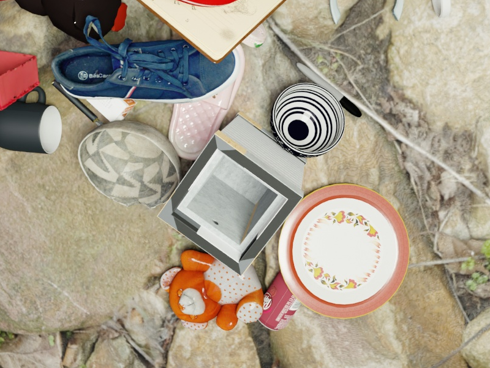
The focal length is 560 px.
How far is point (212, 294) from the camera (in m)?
0.960
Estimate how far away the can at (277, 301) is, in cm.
100.5
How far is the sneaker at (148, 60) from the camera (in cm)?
85.8
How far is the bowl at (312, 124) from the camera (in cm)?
91.8
